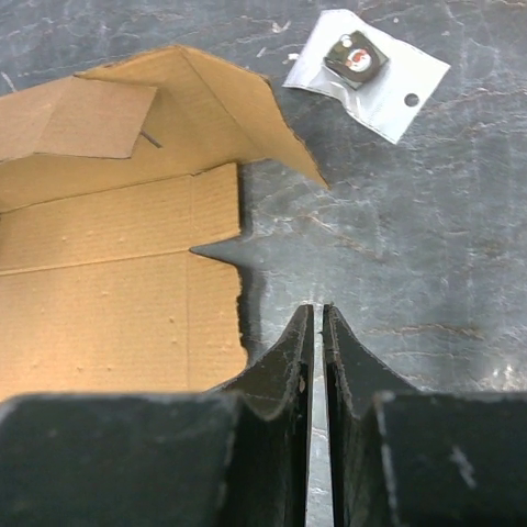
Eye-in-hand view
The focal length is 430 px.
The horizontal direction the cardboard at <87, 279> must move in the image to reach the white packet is right.
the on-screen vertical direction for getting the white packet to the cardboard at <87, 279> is down
